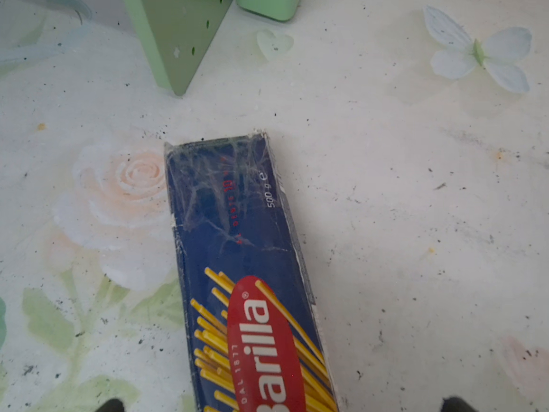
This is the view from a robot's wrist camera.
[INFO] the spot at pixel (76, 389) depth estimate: 17.8 centimetres
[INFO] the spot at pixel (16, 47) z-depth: 28.2 centimetres
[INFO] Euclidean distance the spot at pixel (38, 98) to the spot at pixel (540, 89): 42.1 centimetres
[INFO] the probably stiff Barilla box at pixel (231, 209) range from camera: 18.2 centimetres
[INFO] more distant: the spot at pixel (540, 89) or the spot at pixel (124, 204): The spot at pixel (540, 89)
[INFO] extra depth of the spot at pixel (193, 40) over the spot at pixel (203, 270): 9.3 centimetres
